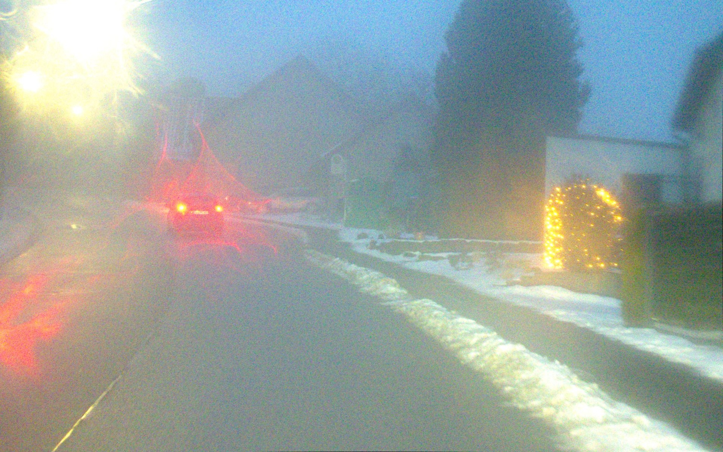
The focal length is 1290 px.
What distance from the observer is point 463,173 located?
39503mm

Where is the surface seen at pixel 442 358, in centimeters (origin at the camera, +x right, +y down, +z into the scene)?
(83, 136, 1291)

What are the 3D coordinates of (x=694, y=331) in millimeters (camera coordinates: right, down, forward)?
(3922, 1278, 15059)

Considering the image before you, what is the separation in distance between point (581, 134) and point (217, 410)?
83.7 feet

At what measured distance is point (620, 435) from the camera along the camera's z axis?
8176mm

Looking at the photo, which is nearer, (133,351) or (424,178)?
(133,351)

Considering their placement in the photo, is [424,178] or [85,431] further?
[424,178]

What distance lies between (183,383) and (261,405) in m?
1.39

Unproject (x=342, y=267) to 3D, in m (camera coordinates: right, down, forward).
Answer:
(-0.35, 0.98, 27.91)

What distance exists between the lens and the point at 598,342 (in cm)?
1415

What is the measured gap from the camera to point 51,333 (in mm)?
14680

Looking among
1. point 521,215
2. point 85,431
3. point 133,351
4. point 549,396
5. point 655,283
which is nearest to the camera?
point 85,431

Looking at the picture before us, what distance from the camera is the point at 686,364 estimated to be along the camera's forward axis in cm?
1229

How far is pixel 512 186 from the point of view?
39.2 m

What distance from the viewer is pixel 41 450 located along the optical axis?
8.07m

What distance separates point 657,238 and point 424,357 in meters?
4.01

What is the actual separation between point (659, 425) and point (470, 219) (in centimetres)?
3106

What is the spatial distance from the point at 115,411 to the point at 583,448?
11.3 feet

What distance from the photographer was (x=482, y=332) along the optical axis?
46.2 feet

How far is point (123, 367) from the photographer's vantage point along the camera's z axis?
11.9 metres

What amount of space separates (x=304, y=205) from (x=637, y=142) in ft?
127

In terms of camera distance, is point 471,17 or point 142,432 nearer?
point 142,432

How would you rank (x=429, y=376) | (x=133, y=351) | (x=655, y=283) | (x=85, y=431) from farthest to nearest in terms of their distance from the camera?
(x=655, y=283) > (x=133, y=351) > (x=429, y=376) > (x=85, y=431)
